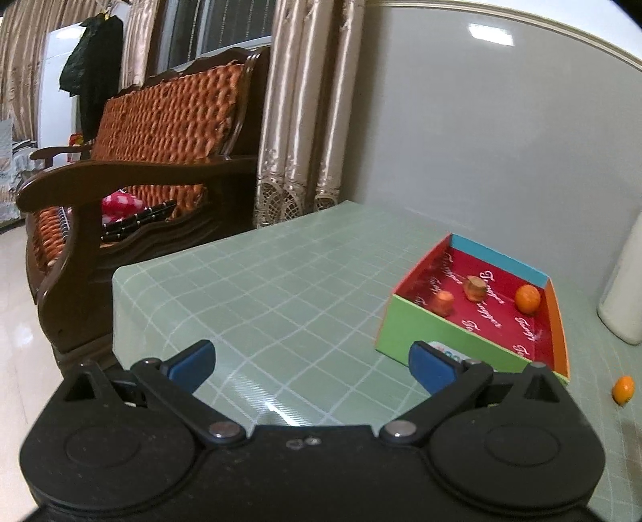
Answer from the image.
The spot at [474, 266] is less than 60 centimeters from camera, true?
Yes
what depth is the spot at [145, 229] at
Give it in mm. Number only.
617
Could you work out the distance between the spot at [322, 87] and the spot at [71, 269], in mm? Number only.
646
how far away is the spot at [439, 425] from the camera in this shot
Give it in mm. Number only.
61
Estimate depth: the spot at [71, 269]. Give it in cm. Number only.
44.1
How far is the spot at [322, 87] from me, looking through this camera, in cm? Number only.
56.8
